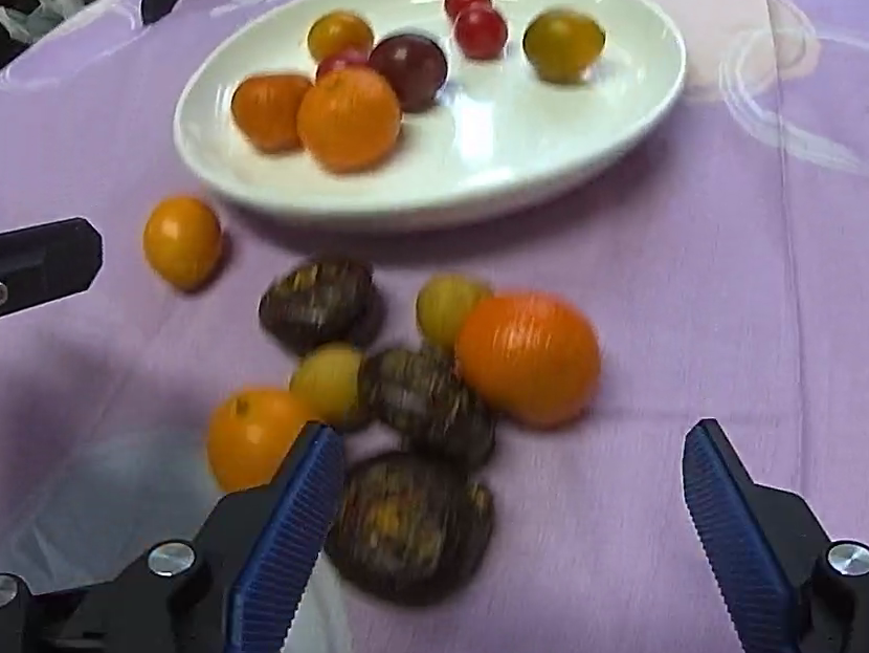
How do I get the small yellow fruit at column 449, row 297 to the location of the orange at column 525, row 349? Answer in camera directions: left/right, up/down, forward/back.
Right 2.4 centimeters, then down 1.3 centimeters, then back 3.0 centimeters

With respect to the camera, is the white plate at column 502, row 140 moved farther or closer when it's brought to the orange at column 525, row 349?
Closer

Would the orange at column 525, row 349 be too wide for fingers opened to 3 centimeters? Write 1 for yes and 0 for no.
1

On screen, relative to the small yellow fruit at column 449, row 297, is the white plate at column 502, row 140 up or down?
Up

